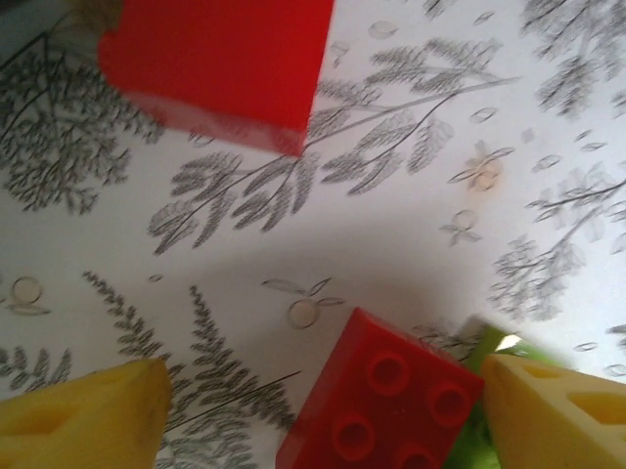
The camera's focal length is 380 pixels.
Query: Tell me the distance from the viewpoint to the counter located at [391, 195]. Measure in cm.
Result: 10.6
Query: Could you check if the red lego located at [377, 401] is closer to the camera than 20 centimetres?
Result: Yep.
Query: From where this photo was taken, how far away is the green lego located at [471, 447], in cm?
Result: 9.7
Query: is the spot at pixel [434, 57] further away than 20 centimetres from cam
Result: Nope.
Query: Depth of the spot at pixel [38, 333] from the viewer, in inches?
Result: 3.9
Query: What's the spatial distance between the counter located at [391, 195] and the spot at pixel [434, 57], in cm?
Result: 4.1
